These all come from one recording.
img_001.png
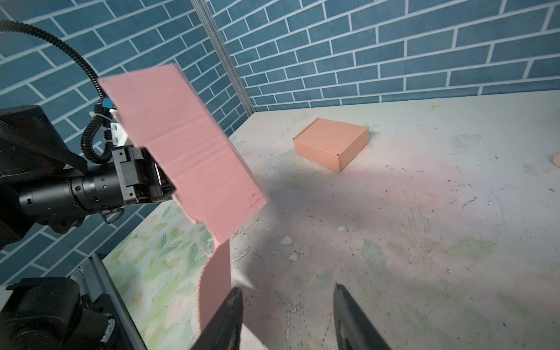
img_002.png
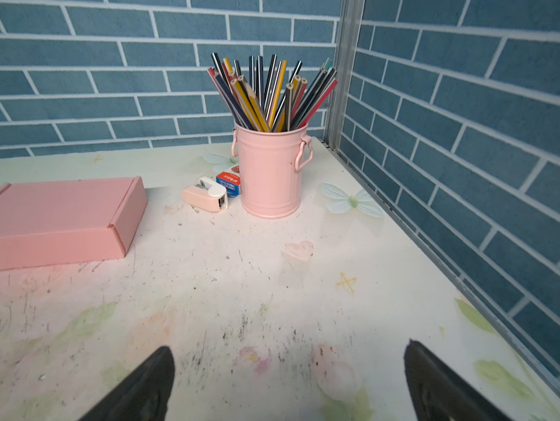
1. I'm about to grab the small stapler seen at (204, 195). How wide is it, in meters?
0.062
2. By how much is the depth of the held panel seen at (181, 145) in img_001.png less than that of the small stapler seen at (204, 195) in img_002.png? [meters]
0.227
